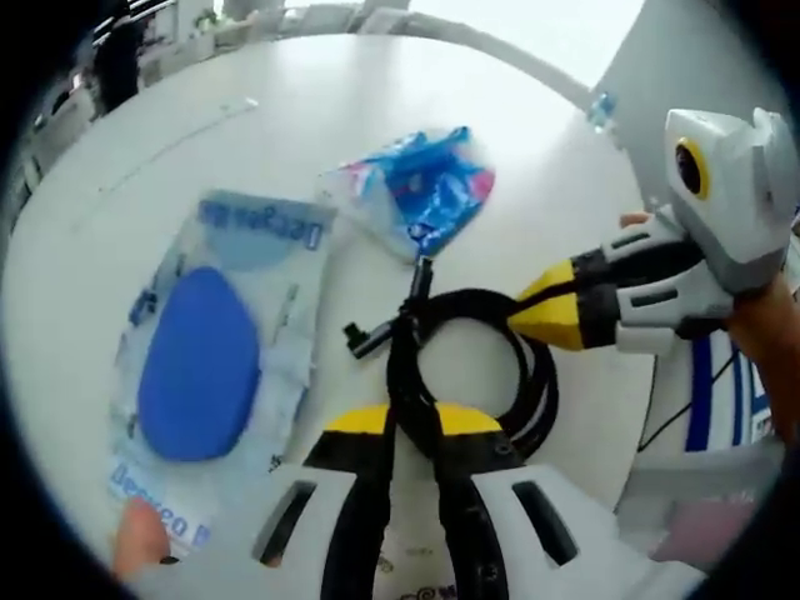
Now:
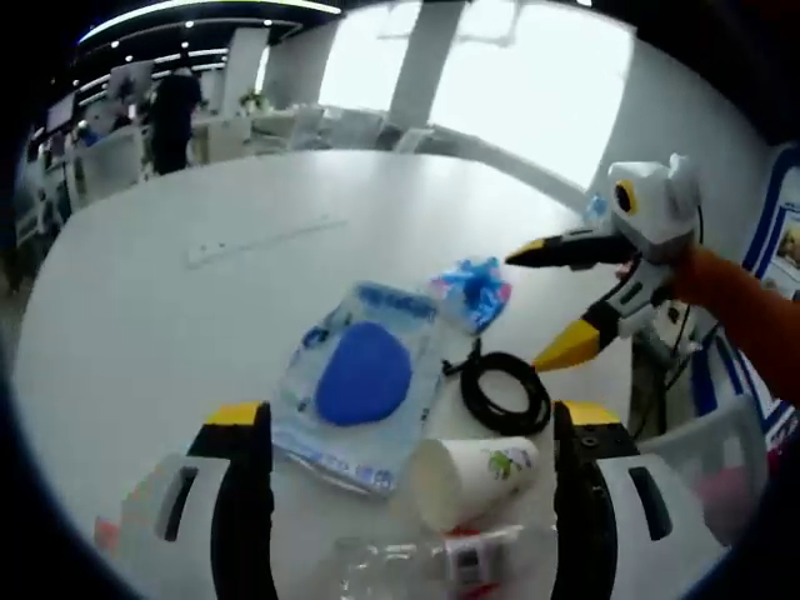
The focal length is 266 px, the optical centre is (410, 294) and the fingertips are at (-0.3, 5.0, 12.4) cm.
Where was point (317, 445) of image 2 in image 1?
[153, 491]
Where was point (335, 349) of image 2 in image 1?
[157, 326]
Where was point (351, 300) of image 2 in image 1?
[189, 229]
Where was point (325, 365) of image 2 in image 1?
[145, 358]
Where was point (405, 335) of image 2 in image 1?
[258, 287]
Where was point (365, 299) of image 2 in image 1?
[209, 222]
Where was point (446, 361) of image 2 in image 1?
[353, 327]
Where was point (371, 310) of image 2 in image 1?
[215, 242]
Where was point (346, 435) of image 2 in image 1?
[184, 477]
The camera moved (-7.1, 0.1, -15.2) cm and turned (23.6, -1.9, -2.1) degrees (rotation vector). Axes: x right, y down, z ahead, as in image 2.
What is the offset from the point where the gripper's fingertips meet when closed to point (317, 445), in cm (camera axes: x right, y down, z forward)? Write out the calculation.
Same point in image 1: (153, 491)
Lens distortion: too large to triangulate
Estimated depth ≈ 16.7 cm
Right of the camera ≈ -7.0 cm
Down from the camera ≈ 11.3 cm
Offset = (right, down, depth) - fingertips = (-7.0, 11.3, 16.7) - (-0.3, 5.0, 12.4) = (-6.7, 6.3, 4.3) cm
Would closing now pinch that exact spot? no
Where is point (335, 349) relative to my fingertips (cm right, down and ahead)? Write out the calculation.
Same point in image 1: (157, 326)
Lens distortion: too large to triangulate
Estimated depth ≈ 24.2 cm
Right of the camera ≈ -7.1 cm
Down from the camera ≈ 5.3 cm
Offset = (right, down, depth) - fingertips = (-7.1, 5.3, 24.2) - (-0.3, 5.0, 12.4) = (-6.8, 0.3, 11.8) cm
Would closing now pinch that exact spot? no
